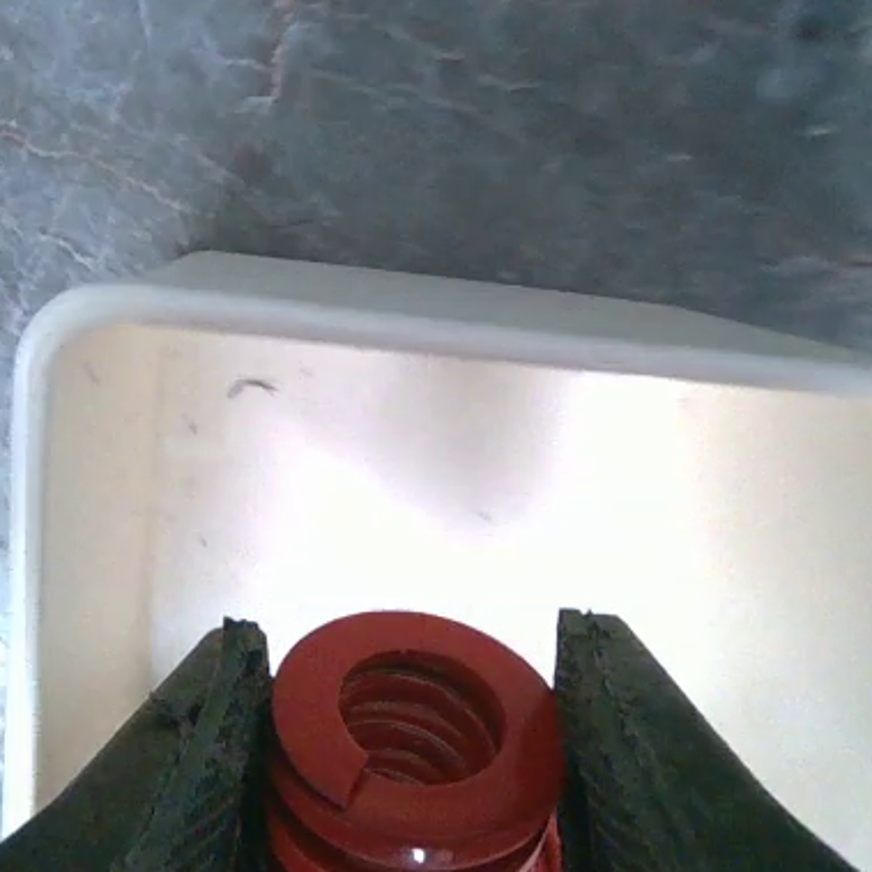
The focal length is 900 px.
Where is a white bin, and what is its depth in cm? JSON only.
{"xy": [279, 445], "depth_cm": 15.4}
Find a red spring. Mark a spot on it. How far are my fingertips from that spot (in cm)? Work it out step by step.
Where the fingertips would meet: pixel (431, 707), depth ≈ 9.5 cm
Red spring: pixel (417, 760), depth ≈ 9.1 cm
Ahead = object depth − fingertip depth = 9.1 − 9.5 = -0.4 cm
Right of the fingertips ≈ -0.1 cm
Down from the fingertips ≈ 0.4 cm
Distance = √(ahead² + right² + down²) = √((-0.4)² + (-0.1)² + 0.4²) = 0.6 cm
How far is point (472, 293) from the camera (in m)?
0.153
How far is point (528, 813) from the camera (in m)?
0.078
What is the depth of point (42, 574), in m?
0.153
